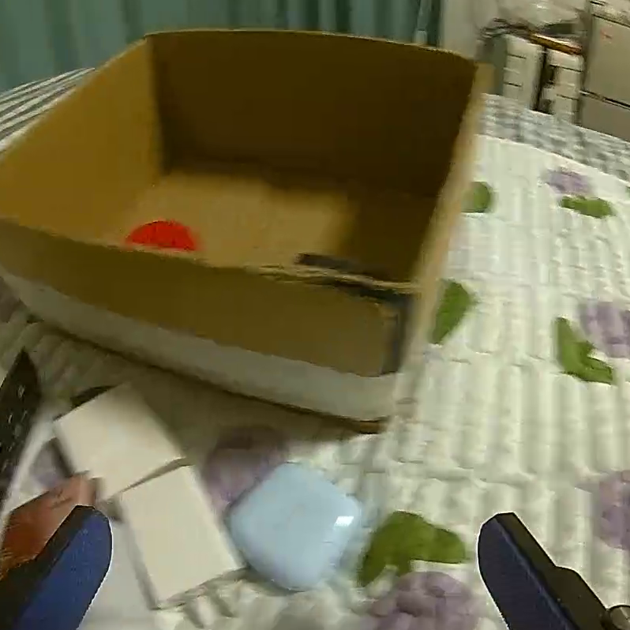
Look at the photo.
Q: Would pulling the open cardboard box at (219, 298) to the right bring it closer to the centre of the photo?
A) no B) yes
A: B
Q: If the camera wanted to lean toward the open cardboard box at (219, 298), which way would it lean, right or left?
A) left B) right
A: A
